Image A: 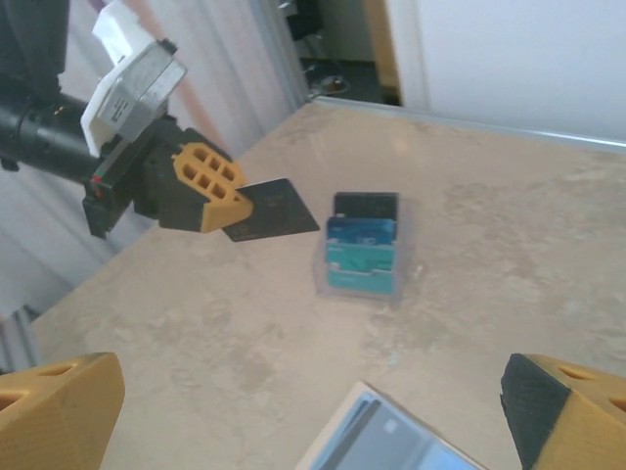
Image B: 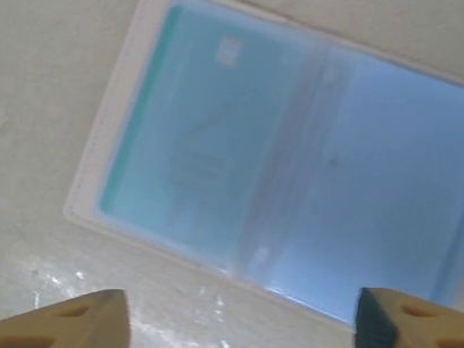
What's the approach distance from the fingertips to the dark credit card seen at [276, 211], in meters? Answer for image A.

Approximately 0.190 m.

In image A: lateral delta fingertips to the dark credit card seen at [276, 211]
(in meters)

Roughly 0.028 m left for the dark credit card seen at [276, 211].

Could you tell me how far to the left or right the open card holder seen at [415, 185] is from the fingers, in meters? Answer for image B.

Best guess: 0.063 m right.

